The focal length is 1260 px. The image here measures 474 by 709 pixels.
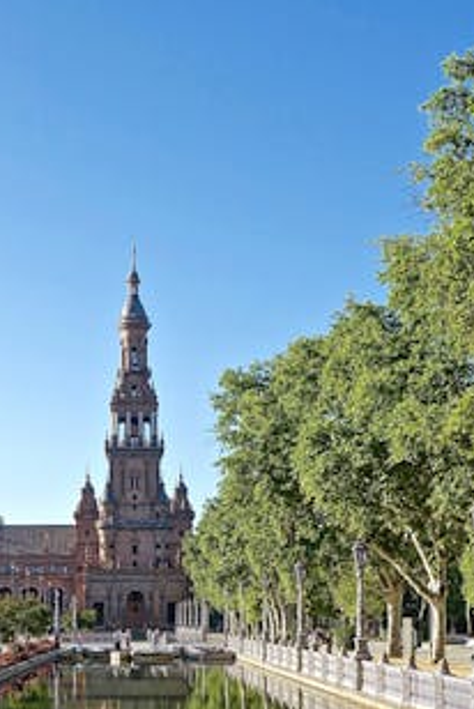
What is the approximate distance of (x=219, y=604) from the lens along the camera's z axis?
7723cm

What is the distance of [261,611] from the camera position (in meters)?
65.8

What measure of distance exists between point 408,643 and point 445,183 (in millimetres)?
21062

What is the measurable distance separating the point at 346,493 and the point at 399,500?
149cm

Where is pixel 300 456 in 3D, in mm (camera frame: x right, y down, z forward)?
(1966, 3210, 39558)

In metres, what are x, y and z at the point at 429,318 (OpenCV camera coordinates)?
(4.23, -0.72, 29.03)

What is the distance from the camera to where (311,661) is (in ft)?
140

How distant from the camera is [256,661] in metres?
57.1

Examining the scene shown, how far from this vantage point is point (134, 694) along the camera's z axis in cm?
3781

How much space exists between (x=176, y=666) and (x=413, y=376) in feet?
99.5

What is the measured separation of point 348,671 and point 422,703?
847cm

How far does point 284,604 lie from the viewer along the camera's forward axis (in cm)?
5795

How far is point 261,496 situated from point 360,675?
539 inches

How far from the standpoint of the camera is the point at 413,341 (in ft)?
108

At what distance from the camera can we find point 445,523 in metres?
33.4

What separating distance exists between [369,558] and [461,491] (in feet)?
47.0

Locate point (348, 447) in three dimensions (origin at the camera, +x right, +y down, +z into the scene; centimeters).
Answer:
(299, 254, 3433)

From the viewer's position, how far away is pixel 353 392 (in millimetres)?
34951
